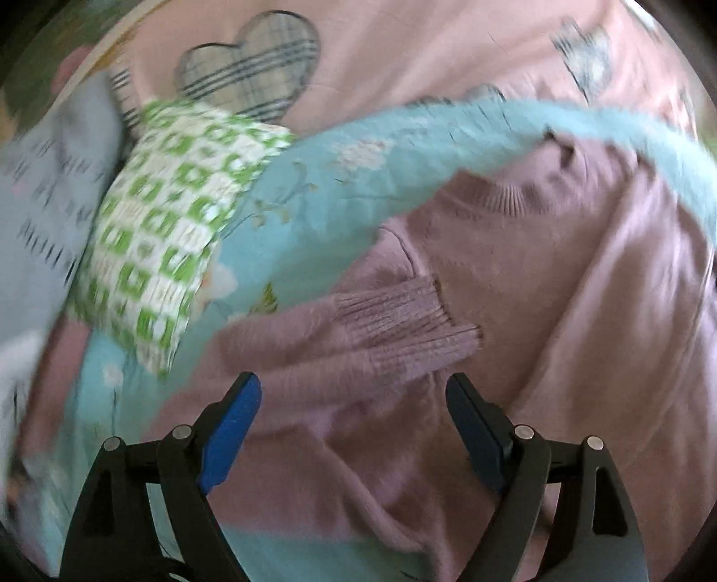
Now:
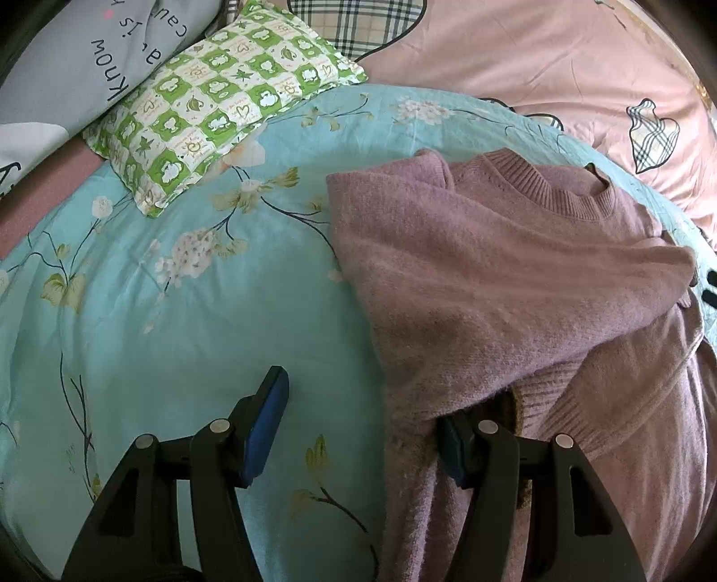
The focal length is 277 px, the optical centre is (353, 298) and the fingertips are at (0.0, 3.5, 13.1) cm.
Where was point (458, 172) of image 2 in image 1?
[423, 221]
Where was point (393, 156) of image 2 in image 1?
[354, 231]
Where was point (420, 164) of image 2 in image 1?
[378, 255]
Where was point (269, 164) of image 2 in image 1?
[243, 286]
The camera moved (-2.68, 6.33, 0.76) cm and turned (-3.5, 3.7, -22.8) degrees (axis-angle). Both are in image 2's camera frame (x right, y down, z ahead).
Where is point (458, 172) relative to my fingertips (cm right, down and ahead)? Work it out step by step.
Match in image 1: (423, 221)
Lens distortion: too large to triangulate
Estimated depth ≈ 22.9 cm
Right of the camera ≈ 9.9 cm
Down from the camera ≈ -12.0 cm
From the fingertips = (right, down, depth) − fingertips = (9.9, -12.0, 22.9) − (0.0, 3.5, 13.1) = (9.9, -15.5, 9.8) cm
Would closing now pinch that exact spot? no
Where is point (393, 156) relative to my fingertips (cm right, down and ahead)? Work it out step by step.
Match in image 1: (354, 231)
Lens distortion: too large to triangulate
Estimated depth ≈ 24.5 cm
Right of the camera ≈ 3.9 cm
Down from the camera ≈ -14.0 cm
From the fingertips = (right, down, depth) − fingertips = (3.9, -14.0, 24.5) − (0.0, 3.5, 13.1) = (3.9, -17.5, 11.4) cm
Would closing now pinch that exact spot? no
